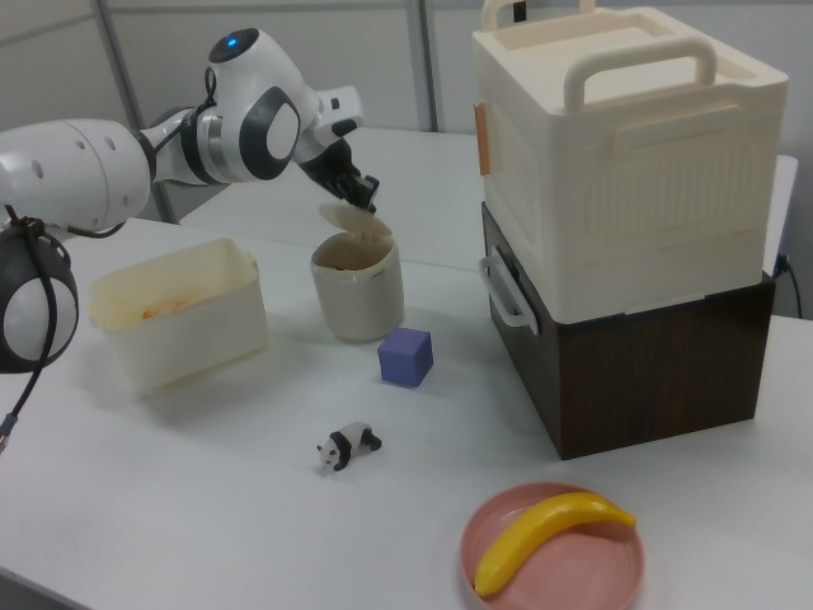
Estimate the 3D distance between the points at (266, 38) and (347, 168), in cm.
22.0
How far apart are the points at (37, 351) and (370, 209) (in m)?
0.642
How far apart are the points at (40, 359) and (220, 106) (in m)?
0.410
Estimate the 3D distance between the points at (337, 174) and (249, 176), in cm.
18.1
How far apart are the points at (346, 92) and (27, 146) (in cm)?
46.5
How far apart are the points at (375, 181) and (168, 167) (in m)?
0.294
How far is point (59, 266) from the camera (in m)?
0.639
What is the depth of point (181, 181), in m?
0.969
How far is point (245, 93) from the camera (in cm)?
90.6
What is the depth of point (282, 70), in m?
0.941
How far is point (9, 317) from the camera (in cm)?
59.1
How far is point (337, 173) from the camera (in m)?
1.077
